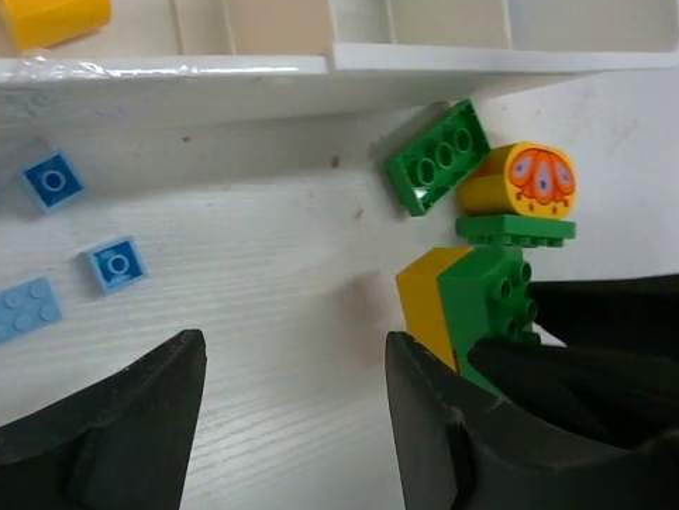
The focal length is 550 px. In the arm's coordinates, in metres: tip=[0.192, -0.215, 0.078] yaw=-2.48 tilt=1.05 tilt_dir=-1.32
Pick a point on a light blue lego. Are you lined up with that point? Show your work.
Light blue lego: at (116, 261)
Spot straight below the gripper: (196, 329)
Offset right in the picture ≈ -0.032 m
Offset up in the picture ≈ 0.025 m
Picture right, in the arm's axes = (cos(yaw), sin(yaw)) = (cos(-2.48), sin(-2.48)) = (-0.789, -0.614)
Picture up, in the arm's axes = (-sin(yaw), cos(yaw)) = (0.614, -0.789)
Move = offset right × picture right + offset up × picture up = -0.032 × (-0.789, -0.614) + 0.025 × (0.614, -0.789) = (0.041, 0.000) m
Goal = tip + move = (0.192, -0.215) + (0.041, 0.000) = (0.233, -0.215) m
Distance to move = √(0.041² + 0.000²) = 0.041 m
Lined up (within 0.02 m)? 0.041 ≥ 0.02, so no
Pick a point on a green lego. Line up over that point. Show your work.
Green lego: at (448, 151)
Spot straight below the gripper: (196, 329)
Offset right in the picture ≈ 0.128 m
Offset up in the picture ≈ 0.086 m
Picture right, in the arm's axes = (cos(yaw), sin(yaw)) = (cos(-2.48), sin(-2.48)) = (-0.789, -0.614)
Picture up, in the arm's axes = (-sin(yaw), cos(yaw)) = (0.614, -0.789)
Move = offset right × picture right + offset up × picture up = 0.128 × (-0.789, -0.614) + 0.086 × (0.614, -0.789) = (-0.048, -0.146) m
Goal = tip + move = (0.192, -0.215) + (-0.048, -0.146) = (0.144, -0.361) m
Distance to move = √((-0.048)² + (-0.146)²) = 0.154 m
Lined up before the move (within 0.02 m)? 0.154 ≥ 0.02, so no
